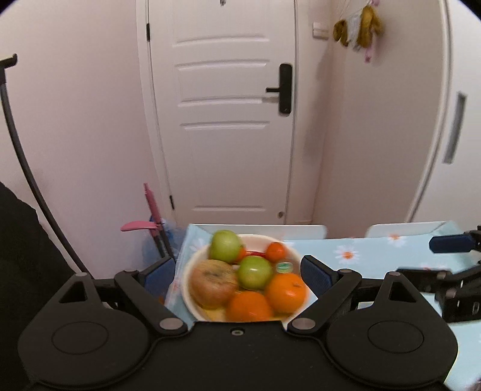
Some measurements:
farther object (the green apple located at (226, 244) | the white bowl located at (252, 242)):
The white bowl
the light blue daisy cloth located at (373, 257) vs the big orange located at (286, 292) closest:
The big orange
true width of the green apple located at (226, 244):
1.8 inches
